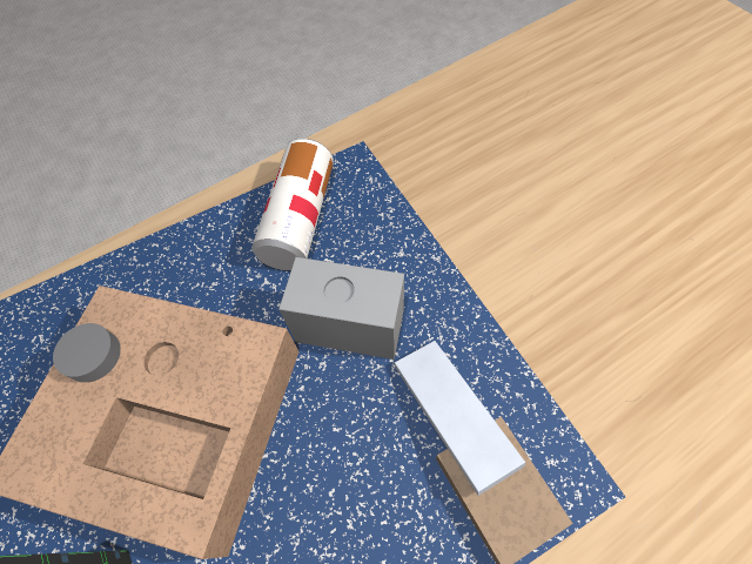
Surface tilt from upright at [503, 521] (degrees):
90
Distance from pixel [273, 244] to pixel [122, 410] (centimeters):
18.4
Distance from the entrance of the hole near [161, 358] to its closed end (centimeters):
0.8
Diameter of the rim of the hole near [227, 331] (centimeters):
0.9
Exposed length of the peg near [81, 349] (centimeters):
1.6
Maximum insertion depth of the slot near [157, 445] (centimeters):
2.9
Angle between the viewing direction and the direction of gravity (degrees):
28
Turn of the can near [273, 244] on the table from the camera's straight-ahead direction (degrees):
14
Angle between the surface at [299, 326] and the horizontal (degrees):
90
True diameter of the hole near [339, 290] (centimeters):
2.5
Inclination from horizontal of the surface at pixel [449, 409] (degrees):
13
